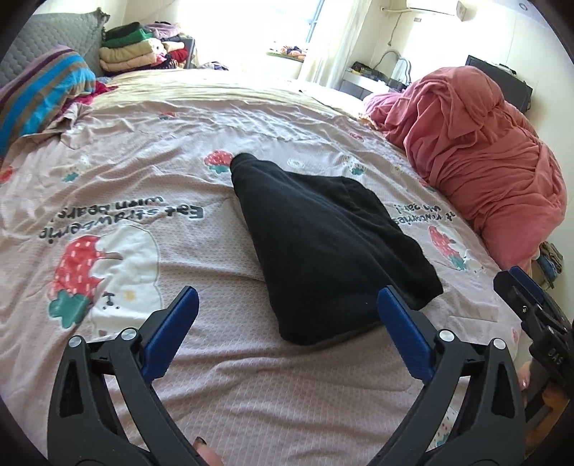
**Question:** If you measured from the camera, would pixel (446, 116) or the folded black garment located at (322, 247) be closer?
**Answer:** folded black garment located at (322, 247)

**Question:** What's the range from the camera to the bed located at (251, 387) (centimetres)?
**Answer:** 13.9

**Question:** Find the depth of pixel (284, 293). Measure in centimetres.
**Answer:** 17.3

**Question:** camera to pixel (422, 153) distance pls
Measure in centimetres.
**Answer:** 56.4

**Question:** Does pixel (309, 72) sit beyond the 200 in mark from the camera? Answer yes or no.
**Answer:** No.

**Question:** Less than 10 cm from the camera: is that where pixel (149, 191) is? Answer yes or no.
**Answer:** No.

